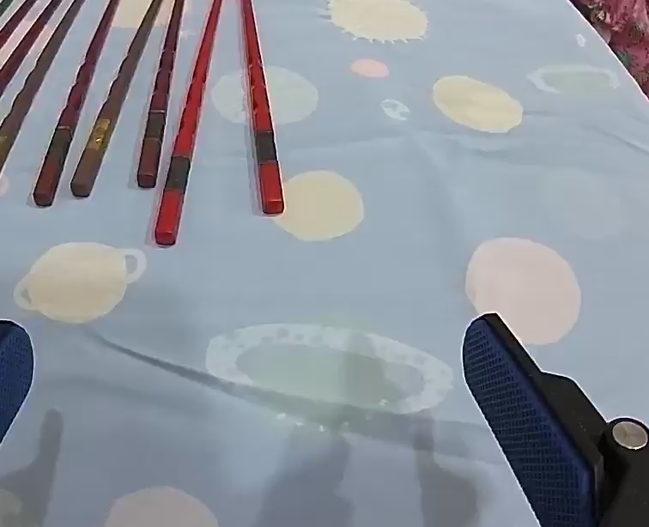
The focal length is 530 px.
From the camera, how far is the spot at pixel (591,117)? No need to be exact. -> It's about 26 centimetres away.
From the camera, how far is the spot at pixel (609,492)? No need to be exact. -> It's about 7 centimetres away.
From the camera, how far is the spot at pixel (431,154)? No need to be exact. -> It's about 22 centimetres away.
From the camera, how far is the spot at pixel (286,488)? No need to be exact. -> It's about 13 centimetres away.
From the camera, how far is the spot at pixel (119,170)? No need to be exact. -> It's about 19 centimetres away.
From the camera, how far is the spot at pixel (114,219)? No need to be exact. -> It's about 18 centimetres away.
